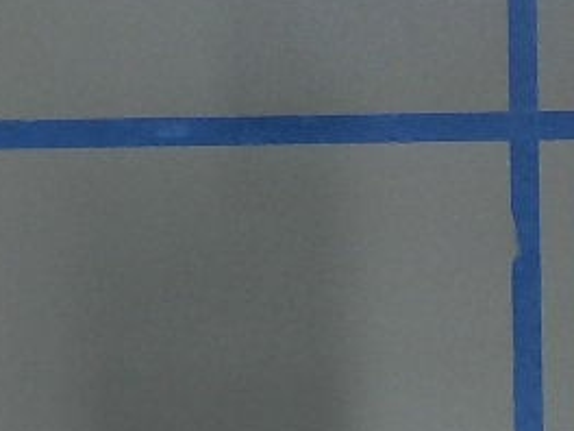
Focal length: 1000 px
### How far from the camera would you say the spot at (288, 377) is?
Roughly 34.9 cm from the viewpoint.

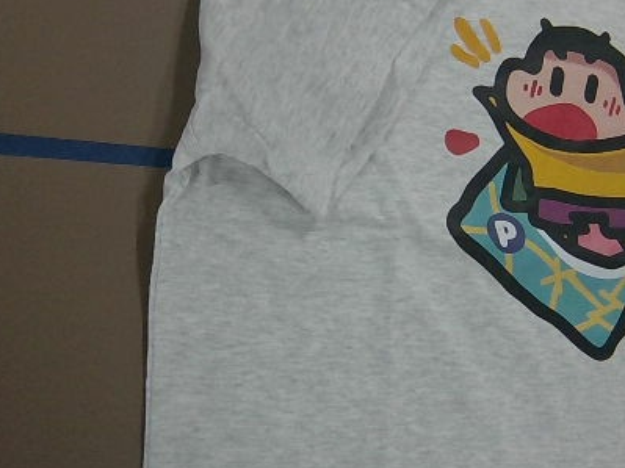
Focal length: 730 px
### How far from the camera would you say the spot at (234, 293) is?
Roughly 36.2 cm from the viewpoint.

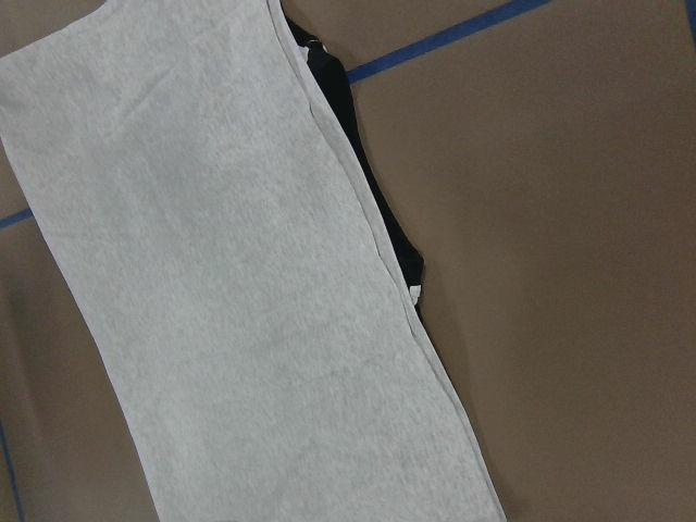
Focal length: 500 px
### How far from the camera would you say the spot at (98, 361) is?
Roughly 53.0 cm from the viewpoint.

